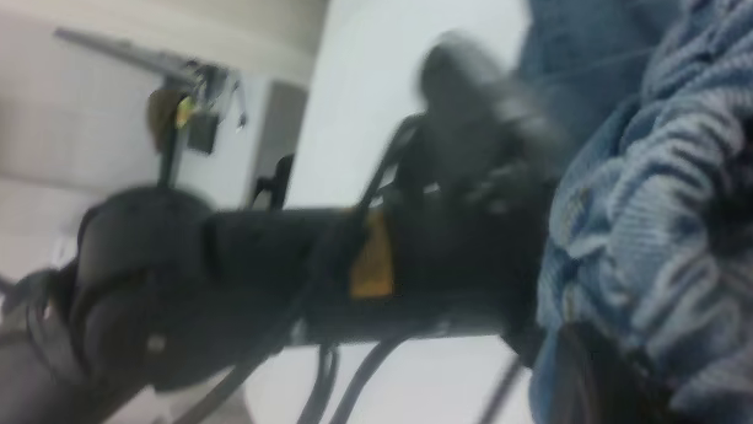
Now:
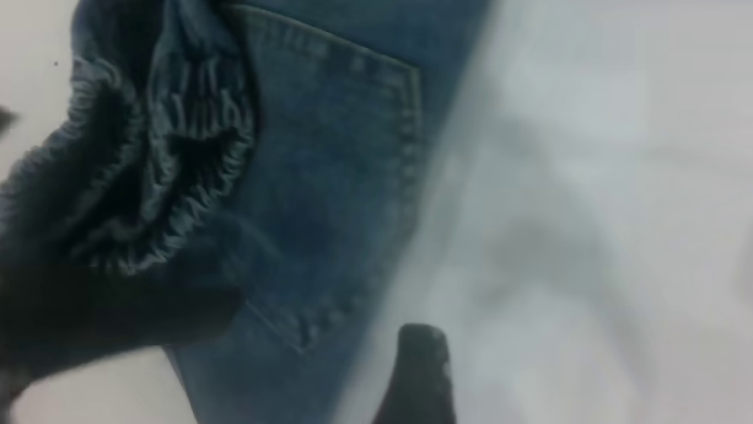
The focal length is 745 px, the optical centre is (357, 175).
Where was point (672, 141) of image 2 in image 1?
out of view
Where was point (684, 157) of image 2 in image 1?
out of view
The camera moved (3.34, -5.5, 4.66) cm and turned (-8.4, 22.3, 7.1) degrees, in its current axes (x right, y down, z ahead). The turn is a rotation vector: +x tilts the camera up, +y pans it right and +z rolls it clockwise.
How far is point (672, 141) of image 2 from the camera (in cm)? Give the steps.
In image 1: out of view, so can't triangulate
Depth by eye ≈ 22.2 cm
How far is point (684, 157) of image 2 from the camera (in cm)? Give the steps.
In image 1: out of view, so can't triangulate
Depth by eye ≈ 21.9 cm
